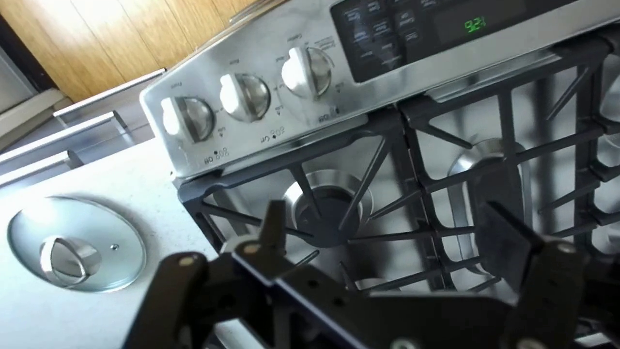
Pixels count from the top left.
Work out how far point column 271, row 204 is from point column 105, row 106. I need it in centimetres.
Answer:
That's roughly 90.9 centimetres.
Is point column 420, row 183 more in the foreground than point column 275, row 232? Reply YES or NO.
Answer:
NO
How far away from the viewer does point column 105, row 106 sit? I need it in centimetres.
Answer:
It's 88.9 centimetres away.
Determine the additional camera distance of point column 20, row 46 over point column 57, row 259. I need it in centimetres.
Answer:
It's 72.1 centimetres farther away.
